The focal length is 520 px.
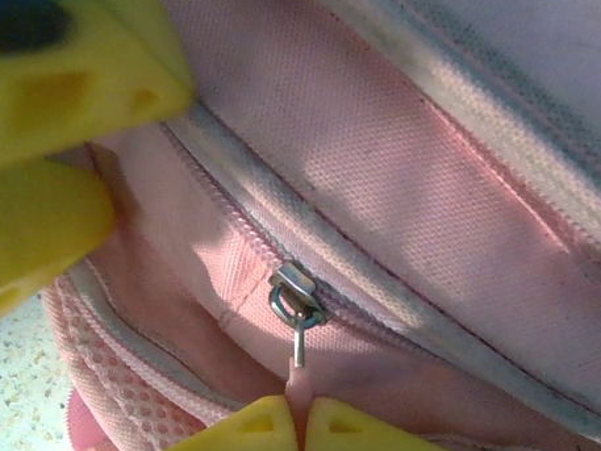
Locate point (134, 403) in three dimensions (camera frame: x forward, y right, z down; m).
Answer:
(0.114, -0.037, 0.040)

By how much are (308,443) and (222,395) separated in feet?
0.139

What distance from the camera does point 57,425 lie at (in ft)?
0.562

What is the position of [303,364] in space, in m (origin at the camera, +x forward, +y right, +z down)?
(0.096, 0.000, 0.026)

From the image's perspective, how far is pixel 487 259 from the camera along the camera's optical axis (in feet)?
0.282

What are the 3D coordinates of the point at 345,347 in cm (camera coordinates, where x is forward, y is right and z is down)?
(9.7, 0.8, 2.3)

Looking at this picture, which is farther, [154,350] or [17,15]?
[154,350]

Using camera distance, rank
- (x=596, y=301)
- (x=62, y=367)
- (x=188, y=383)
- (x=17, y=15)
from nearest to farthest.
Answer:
(x=17, y=15), (x=596, y=301), (x=188, y=383), (x=62, y=367)

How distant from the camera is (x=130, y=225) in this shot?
11.6 centimetres

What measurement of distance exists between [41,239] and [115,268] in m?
0.023

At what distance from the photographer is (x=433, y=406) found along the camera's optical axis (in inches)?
4.03

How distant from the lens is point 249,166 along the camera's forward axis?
91 millimetres

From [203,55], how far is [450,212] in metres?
0.051

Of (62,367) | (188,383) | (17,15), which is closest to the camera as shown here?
(17,15)

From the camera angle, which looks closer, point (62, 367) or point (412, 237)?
point (412, 237)

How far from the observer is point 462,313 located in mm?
88

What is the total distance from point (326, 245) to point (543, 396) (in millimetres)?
49

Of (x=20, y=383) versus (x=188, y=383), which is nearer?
(x=188, y=383)

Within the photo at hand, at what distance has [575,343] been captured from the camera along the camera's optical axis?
0.087 metres

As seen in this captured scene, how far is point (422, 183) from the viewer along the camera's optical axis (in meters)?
0.085

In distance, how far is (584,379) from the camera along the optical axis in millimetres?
89

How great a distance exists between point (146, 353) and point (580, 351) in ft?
0.279
